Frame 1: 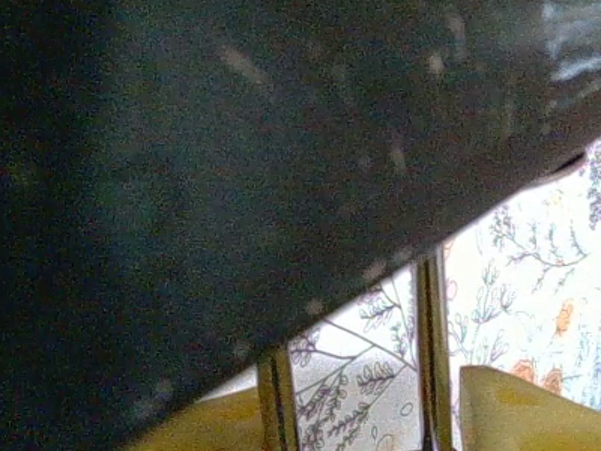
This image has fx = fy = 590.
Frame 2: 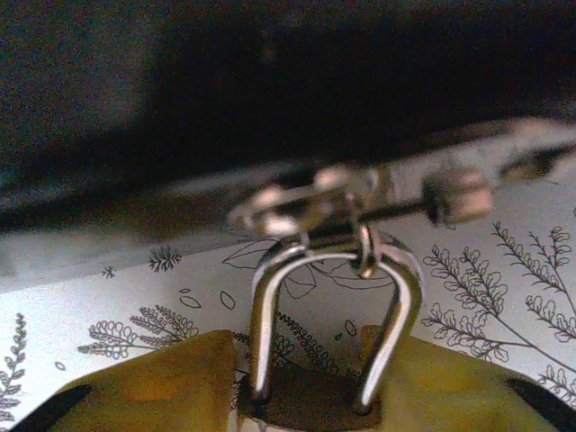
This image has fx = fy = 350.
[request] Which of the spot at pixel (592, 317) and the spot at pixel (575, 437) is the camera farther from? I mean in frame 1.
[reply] That would be the spot at pixel (592, 317).
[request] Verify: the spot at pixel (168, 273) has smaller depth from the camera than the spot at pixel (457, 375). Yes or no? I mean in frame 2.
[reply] No
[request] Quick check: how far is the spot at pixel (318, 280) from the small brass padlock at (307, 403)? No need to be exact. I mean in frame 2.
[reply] approx 31 mm
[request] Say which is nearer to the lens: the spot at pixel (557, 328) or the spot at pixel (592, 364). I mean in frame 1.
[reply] The closer one is the spot at pixel (557, 328).
